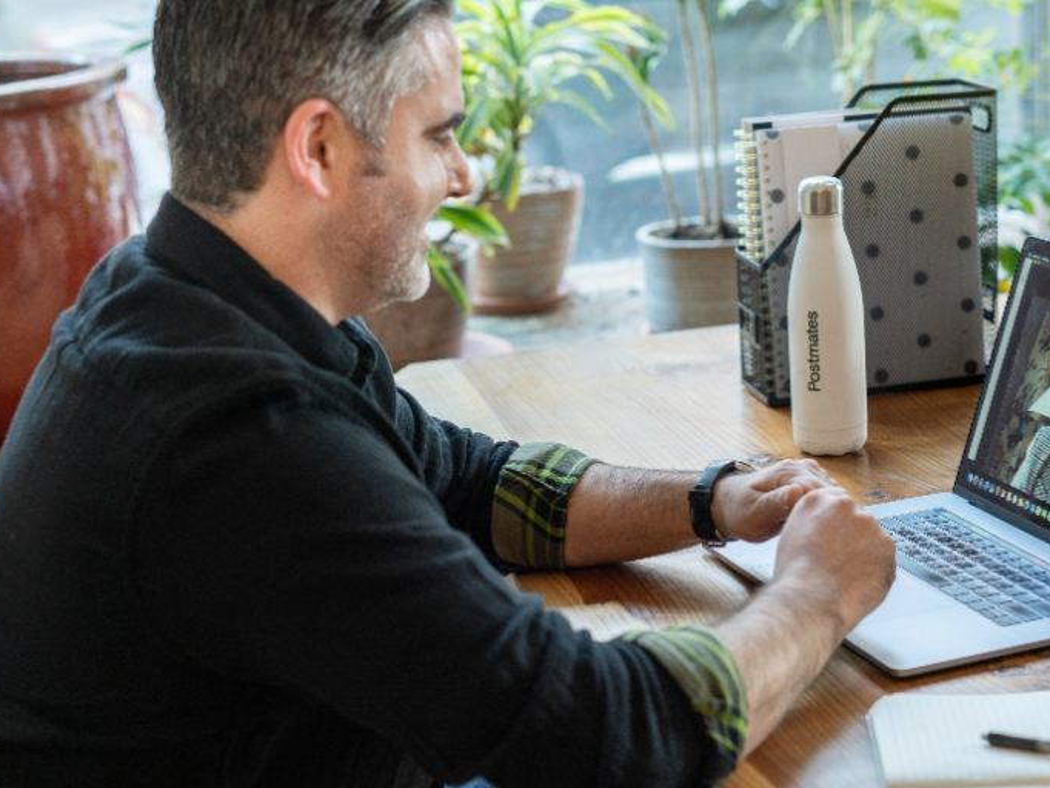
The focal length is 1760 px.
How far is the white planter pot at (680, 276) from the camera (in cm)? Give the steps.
Opposite edges: (686, 221), (686, 329)
True size ≈ 20.4 cm
Size in the image = 329 − 221 = 108 px
Distance from the camera = focal length × true size / size in the image = 1760 × 20.4 / 108 = 332.4 cm
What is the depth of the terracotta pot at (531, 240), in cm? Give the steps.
Opposite edges: (541, 166), (510, 315)
True size ≈ 30.6 cm
Size in the image = √((541 − 510)² + (315 − 166)²) = 152 px
Distance from the camera = focal length × true size / size in the image = 1760 × 30.6 / 152 = 354.3 cm
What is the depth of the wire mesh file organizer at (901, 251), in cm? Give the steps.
Opposite edges: (873, 83), (873, 393)
True size ≈ 32.5 cm
Size in the image = 393 − 83 = 310 px
Distance from the camera = focal length × true size / size in the image = 1760 × 32.5 / 310 = 184.5 cm
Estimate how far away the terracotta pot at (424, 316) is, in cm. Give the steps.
Opposite edges: (372, 333), (469, 250)
True size ≈ 22.6 cm
Size in the image = √((469 − 372)² + (333 − 250)²) = 128 px
Distance from the camera = focal length × true size / size in the image = 1760 × 22.6 / 128 = 310.8 cm
